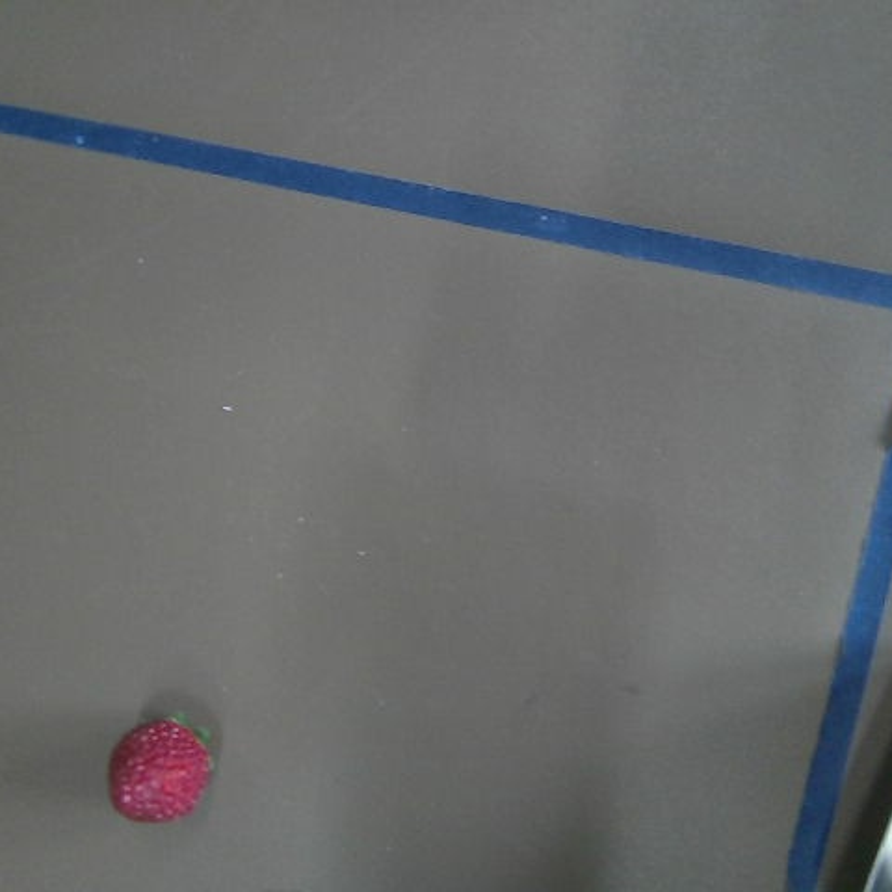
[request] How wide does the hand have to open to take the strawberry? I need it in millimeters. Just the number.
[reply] 30
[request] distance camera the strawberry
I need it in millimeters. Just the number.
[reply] 269
